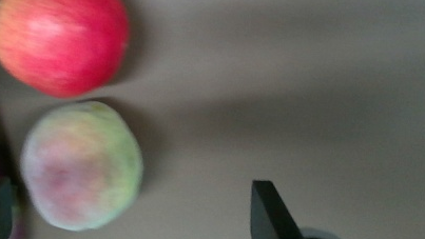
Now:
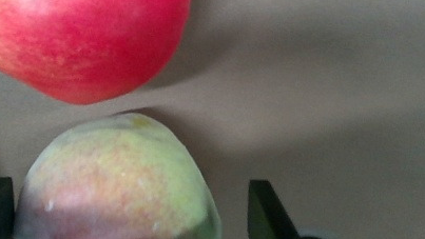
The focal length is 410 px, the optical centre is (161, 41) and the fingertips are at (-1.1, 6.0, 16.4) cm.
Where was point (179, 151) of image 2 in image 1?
[117, 125]
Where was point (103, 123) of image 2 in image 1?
[75, 107]
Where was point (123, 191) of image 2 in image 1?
[83, 145]
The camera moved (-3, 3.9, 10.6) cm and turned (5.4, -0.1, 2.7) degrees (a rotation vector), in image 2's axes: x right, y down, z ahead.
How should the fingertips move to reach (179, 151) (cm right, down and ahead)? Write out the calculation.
Match in image 1: (117, 125)
Lens distortion: small
Without the rotation = (117, 125) rotated by (-5.4, 0.1, -2.7) degrees = (122, 168)
Shift in x = 122 - 179 = -57 px
Pixels from centre = 122 - 161 = -39 px
Depth = (focal length * move right - pixels from centre * move ahead) / shift = (410 * (-3) - (-39) * 10.6) / (-57) = (-1230 - (-413.4)) / (-57) = -816.6 / (-57) = 14.3 cm
Right of the camera = (x - centre x) * depth / focal length = (179 - 161) * 14.3 / 410 = 0.6 cm
Down from the camera = (y - centre y) * depth / focal length = (151 - 41) * 14.3 / 410 = 3.8 cm
Offset = (right, down, depth) - fingertips = (0.6, 3.8, 14.3) - (-1.1, 6.0, 16.4) = (1.7, -2.2, -2.1) cm
Would closing now pinch that exact spot? no
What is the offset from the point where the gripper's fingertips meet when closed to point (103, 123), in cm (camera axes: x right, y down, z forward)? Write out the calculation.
Match in image 1: (75, 107)
Lens distortion: small
Without the rotation = (75, 107) rotated by (-5.4, 0.1, -2.7) degrees = (78, 151)
Shift in y = 151 - 123 = 28 px
Pixels from centre = 151 - 41 = 110 px
Depth = (focal length * move down - pixels from centre * move ahead) / shift = (410 * 3.9 - 110 * 10.6) / 28 = (1599 - 1166) / 28 = 433 / 28 = 15.5 cm
Right of the camera = (x - centre x) * depth / focal length = (103 - 161) * 15.5 / 410 = -2.2 cm
Down from the camera = (y - centre y) * depth / focal length = (123 - 41) * 15.5 / 410 = 3.1 cm
Offset = (right, down, depth) - fingertips = (-2.2, 3.1, 15.5) - (-1.1, 6.0, 16.4) = (-1.1, -2.9, -0.9) cm
Would closing now pinch that exact spot? no
